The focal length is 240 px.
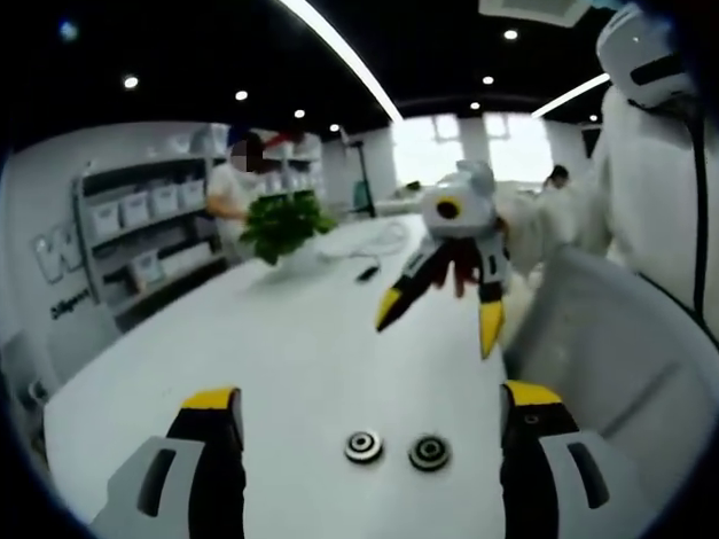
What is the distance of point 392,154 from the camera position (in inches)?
188.99

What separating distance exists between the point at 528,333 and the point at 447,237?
20.1 centimetres

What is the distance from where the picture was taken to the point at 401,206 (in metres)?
3.288

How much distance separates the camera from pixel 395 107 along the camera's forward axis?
3738 mm

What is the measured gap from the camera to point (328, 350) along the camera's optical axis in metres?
0.427

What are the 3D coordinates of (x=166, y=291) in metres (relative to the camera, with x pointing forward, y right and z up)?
(2.039, -2.101, -0.227)

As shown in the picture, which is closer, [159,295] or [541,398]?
[541,398]

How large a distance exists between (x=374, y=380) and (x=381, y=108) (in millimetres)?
5354

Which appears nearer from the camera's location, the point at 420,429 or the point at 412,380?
the point at 420,429

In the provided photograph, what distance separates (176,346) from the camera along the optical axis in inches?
19.60

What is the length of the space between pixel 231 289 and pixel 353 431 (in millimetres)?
830

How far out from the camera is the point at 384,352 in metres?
0.394

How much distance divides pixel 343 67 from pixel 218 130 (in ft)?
6.751

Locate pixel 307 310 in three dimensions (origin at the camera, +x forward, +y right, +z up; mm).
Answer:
(603, -131, -103)

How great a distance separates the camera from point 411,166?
4744mm

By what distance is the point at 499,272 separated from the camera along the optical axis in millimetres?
211

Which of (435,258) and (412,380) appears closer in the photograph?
(435,258)

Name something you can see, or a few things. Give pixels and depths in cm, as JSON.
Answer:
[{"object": "green plant", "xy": [282, 224], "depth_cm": 78.0}, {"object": "wheels", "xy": [364, 447], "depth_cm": 20.8}]
